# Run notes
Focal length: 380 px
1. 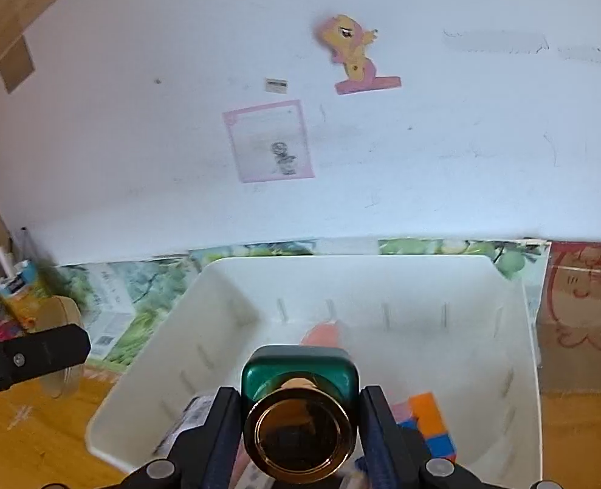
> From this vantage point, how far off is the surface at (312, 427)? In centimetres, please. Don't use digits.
Ten centimetres
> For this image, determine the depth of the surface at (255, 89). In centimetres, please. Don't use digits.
Thirty centimetres
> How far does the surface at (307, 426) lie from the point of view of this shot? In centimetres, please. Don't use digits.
Ten centimetres
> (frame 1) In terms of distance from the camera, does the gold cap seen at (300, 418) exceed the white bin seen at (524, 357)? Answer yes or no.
No
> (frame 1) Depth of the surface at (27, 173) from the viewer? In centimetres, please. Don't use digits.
Forty-four centimetres
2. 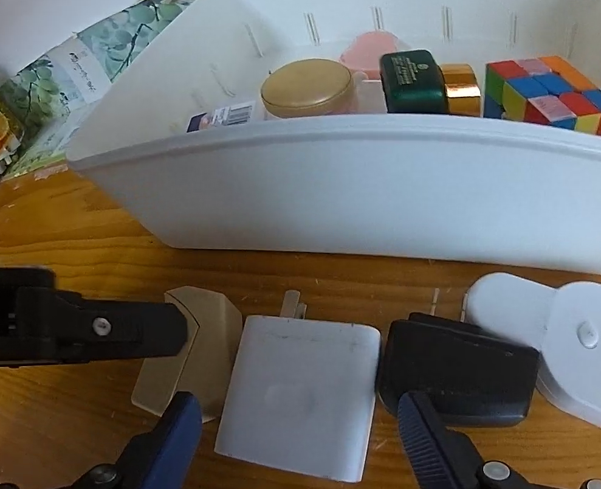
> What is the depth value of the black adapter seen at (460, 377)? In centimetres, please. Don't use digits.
Twelve centimetres
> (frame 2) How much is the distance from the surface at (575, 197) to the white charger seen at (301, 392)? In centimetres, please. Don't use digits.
Twelve centimetres
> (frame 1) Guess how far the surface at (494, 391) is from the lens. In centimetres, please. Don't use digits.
Twenty-seven centimetres
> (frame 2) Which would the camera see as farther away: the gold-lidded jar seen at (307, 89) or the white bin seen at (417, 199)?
The gold-lidded jar
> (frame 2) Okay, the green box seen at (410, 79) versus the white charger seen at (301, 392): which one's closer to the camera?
The white charger
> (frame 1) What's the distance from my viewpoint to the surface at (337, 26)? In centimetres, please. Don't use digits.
Twenty-three centimetres
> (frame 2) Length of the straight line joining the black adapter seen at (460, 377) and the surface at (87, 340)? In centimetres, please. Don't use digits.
Twelve centimetres
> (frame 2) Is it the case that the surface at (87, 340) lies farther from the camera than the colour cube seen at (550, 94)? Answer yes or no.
No
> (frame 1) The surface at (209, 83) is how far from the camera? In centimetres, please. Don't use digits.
Thirty centimetres
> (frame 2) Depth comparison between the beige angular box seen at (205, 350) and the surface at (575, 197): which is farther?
The beige angular box seen at (205, 350)
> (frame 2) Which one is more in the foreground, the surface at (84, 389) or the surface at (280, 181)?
The surface at (280, 181)
